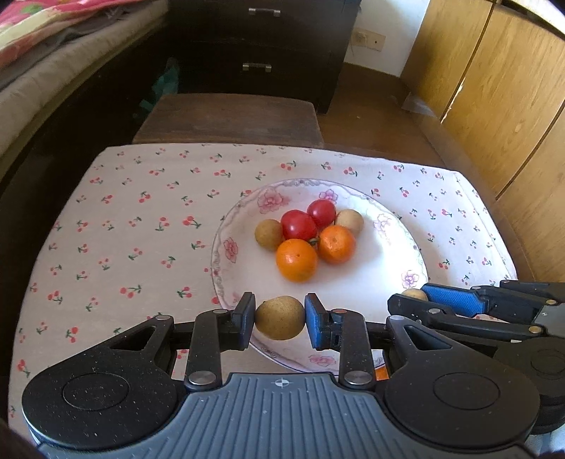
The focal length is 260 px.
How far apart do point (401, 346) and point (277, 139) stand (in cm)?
33.3

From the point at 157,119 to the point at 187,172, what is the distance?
0.487 feet

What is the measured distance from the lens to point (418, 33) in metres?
0.85

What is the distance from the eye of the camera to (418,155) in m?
0.89

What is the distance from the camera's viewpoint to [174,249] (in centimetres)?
23.0

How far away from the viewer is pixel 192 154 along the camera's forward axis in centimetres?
30.9

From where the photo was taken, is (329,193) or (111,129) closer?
(329,193)

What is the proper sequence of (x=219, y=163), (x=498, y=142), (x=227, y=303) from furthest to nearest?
1. (x=498, y=142)
2. (x=219, y=163)
3. (x=227, y=303)

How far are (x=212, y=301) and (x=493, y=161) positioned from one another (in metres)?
0.90

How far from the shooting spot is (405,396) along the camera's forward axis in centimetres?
5.0

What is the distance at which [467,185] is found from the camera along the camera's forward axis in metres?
0.36

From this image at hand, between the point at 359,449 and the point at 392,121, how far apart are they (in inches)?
47.67

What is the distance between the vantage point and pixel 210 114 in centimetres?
37.1

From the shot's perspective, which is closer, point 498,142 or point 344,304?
point 344,304

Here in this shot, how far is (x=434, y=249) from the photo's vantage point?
276 mm

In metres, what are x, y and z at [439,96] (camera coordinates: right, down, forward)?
(0.655, -0.595, 0.839)

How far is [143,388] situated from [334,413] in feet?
0.15

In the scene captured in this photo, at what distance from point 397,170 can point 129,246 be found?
13.74 inches

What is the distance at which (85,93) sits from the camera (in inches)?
11.01

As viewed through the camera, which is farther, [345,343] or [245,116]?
[245,116]

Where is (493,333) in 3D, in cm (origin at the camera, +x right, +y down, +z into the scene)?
(10.0, 4.5, 8.9)

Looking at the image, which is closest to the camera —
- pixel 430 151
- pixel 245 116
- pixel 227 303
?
pixel 227 303

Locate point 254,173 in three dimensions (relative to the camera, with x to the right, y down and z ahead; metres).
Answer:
(-0.032, -0.079, 0.308)
